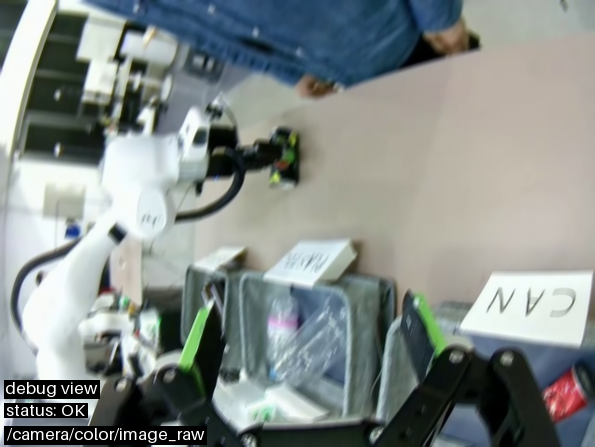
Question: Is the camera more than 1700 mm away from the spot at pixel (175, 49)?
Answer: Yep

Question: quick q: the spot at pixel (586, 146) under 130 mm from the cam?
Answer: Nope

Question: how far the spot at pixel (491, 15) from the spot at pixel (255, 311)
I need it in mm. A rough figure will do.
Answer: 1458 mm

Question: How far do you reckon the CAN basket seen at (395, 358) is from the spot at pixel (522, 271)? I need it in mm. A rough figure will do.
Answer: 183 mm

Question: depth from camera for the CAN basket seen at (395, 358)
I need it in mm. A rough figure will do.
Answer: 367 mm

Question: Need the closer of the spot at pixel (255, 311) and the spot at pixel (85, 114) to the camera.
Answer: The spot at pixel (255, 311)

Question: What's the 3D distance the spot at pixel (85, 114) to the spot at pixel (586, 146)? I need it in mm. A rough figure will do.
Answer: 6196 mm

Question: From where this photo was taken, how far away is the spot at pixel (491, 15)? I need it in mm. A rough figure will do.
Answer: 1061 mm

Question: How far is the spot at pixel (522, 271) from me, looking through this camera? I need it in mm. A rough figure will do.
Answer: 331 mm

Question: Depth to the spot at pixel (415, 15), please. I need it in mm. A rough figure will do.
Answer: 470 mm

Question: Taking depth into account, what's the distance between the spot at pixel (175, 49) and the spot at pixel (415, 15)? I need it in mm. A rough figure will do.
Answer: 4603 mm

